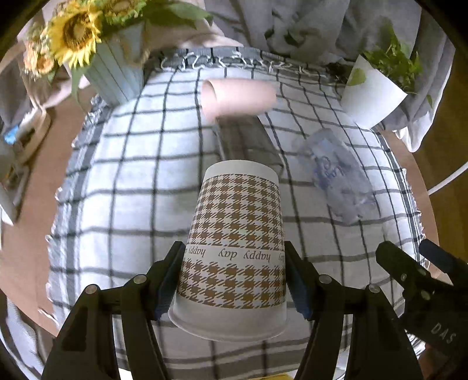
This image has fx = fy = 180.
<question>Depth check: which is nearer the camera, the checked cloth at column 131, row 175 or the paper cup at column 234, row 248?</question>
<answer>the paper cup</answer>
